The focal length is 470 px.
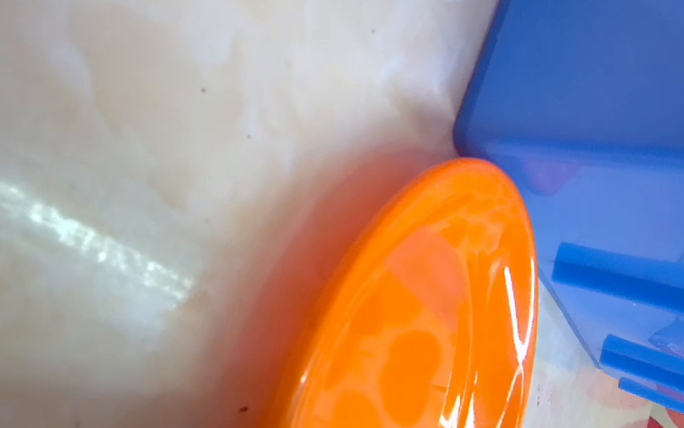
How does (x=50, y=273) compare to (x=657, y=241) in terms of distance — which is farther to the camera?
(x=657, y=241)

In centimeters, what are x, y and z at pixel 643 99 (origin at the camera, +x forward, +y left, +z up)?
(12.7, -7.4, 2.7)

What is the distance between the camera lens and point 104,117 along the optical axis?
0.228 feet

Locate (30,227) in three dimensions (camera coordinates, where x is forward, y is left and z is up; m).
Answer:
(0.063, 0.046, -0.002)

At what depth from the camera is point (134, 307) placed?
0.079m

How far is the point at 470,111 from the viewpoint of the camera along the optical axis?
15.5 cm

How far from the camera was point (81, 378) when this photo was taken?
0.073 metres

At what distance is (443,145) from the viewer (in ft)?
0.504

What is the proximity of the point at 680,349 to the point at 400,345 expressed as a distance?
0.581 ft

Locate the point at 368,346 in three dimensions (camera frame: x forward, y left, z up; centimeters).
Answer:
(12.7, -0.6, -3.3)

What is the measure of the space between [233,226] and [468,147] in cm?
9.1

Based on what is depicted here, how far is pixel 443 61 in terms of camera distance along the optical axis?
0.146 meters

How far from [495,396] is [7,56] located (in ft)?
0.610

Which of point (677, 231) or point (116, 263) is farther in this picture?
point (677, 231)

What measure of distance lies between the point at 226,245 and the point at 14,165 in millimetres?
41

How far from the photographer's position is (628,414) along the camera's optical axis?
1.899 feet

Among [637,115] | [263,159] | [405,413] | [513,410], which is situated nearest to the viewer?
[263,159]

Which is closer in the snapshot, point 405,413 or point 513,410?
point 405,413

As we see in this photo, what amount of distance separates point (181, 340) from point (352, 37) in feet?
0.246

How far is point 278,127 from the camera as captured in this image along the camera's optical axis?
9.8 centimetres

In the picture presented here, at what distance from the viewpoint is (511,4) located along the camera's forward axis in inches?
6.43

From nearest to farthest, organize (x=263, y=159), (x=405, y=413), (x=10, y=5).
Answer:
(x=10, y=5) → (x=263, y=159) → (x=405, y=413)

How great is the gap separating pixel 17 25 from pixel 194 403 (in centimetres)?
7.0
